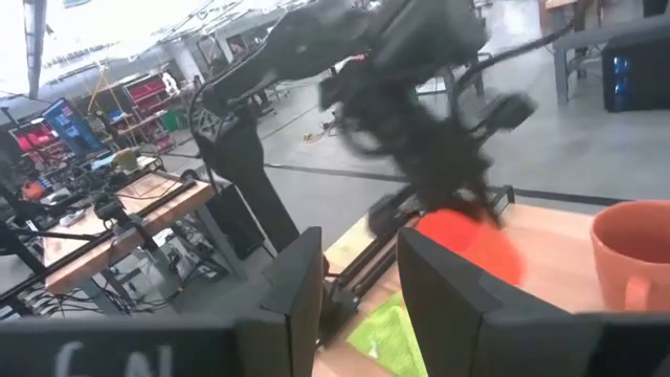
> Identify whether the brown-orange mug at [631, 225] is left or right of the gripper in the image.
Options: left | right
right
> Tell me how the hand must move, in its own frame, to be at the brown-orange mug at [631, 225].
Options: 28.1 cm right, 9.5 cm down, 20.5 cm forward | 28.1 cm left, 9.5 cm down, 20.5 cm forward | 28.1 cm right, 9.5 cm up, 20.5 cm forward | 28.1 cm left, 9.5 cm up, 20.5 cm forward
28.1 cm right, 9.5 cm down, 20.5 cm forward
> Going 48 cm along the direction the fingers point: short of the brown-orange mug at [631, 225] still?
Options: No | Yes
No
